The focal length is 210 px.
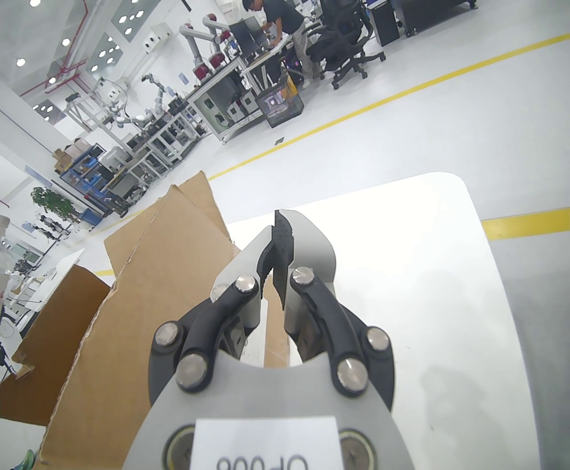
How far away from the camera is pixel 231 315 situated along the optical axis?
0.256ft

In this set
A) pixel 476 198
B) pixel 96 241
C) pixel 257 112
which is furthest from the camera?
pixel 96 241

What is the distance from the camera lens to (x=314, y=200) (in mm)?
1512

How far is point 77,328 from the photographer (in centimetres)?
33.1

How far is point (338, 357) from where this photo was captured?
62mm

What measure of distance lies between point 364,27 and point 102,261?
15.366ft

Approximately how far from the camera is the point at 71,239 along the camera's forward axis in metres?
4.461

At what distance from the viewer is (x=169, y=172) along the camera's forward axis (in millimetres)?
4413

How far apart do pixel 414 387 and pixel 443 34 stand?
3216mm

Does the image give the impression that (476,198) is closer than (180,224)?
No

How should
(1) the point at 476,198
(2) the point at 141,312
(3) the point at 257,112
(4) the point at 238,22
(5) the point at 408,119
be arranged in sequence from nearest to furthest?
(2) the point at 141,312, (1) the point at 476,198, (5) the point at 408,119, (4) the point at 238,22, (3) the point at 257,112

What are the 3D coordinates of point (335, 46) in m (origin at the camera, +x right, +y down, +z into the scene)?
(0.624, -1.981, 2.224)

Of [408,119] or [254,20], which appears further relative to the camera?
[254,20]

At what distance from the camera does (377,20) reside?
7.639ft

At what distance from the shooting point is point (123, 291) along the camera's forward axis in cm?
14.8

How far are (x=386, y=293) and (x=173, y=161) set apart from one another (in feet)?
16.559

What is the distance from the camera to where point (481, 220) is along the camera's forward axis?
0.852 meters

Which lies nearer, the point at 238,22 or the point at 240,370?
the point at 240,370

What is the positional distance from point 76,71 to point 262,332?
7.977m

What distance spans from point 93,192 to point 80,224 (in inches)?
44.55

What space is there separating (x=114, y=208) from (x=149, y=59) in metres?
3.473

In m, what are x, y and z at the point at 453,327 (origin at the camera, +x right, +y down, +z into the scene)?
(0.207, 0.119, 0.237)

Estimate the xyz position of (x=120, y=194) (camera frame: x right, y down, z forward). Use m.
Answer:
(-3.244, -0.653, 4.273)
